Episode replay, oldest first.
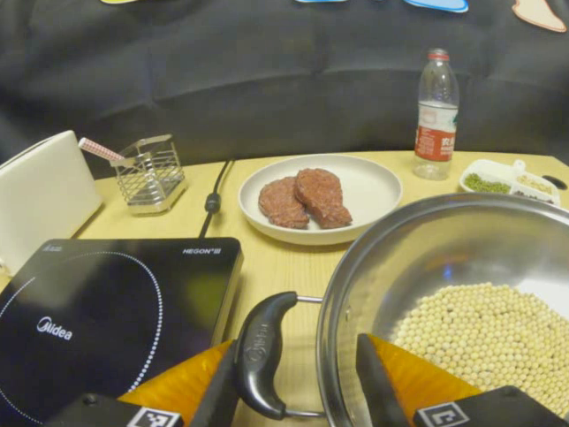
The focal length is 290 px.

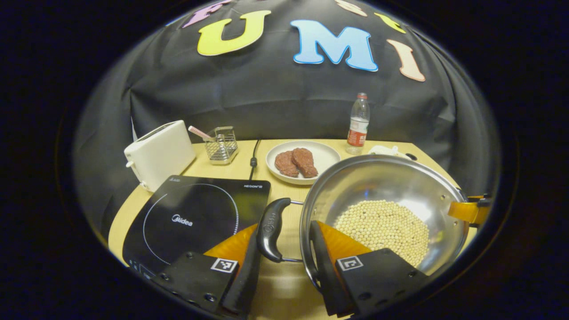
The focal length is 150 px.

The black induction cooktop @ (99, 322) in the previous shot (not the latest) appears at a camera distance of 16.3 centimetres.
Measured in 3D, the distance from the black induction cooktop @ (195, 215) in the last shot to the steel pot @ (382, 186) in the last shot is 34.1 centimetres.
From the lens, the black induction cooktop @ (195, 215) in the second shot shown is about 19.1 centimetres away.
